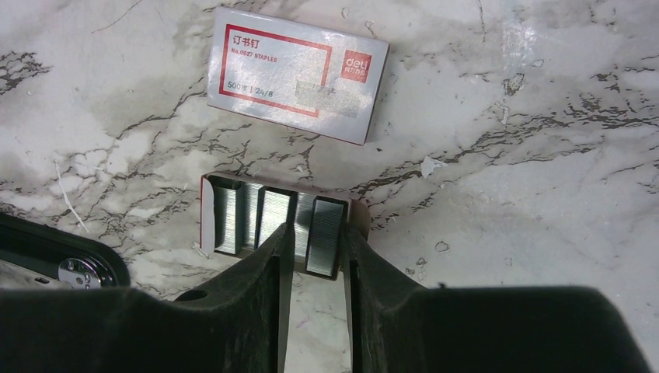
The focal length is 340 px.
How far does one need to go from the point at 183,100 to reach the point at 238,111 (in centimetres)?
3.5

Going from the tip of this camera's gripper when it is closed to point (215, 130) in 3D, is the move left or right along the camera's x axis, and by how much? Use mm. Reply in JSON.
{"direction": "left", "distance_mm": 48}

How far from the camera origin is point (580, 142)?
4.98 inches

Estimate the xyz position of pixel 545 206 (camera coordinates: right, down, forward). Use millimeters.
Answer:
(87, 7, 136)

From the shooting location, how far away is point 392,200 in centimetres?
14.8

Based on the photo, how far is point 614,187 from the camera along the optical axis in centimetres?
12.9

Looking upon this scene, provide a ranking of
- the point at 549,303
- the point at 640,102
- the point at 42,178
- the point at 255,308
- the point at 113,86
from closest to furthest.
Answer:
the point at 549,303 → the point at 255,308 → the point at 640,102 → the point at 113,86 → the point at 42,178

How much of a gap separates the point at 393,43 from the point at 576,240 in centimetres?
10.9

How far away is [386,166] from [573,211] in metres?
0.077

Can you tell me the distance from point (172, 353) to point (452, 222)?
126 millimetres

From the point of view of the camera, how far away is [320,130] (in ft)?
0.443

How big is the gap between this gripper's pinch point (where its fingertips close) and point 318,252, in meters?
0.010

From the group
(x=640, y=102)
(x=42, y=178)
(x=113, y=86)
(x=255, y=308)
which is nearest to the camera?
(x=255, y=308)

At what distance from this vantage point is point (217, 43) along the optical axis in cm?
13.2

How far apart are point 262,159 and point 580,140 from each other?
0.129m

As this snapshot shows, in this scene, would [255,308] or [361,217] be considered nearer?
[255,308]

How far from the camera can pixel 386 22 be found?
0.128 meters

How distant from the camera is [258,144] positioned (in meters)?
0.153

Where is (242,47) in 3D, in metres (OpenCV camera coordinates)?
(-0.035, -0.055, 0.131)

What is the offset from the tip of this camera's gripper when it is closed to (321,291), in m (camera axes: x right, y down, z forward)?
(0.000, 0.033, 0.021)

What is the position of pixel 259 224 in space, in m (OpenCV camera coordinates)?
(-0.034, 0.017, 0.157)

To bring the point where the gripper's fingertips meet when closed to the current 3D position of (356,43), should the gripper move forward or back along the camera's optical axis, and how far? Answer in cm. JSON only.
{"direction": "back", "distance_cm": 2.6}

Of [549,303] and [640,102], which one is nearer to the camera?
[549,303]

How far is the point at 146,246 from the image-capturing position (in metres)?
0.185

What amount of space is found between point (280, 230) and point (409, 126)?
67 mm

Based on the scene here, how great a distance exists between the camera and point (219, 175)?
0.160 metres
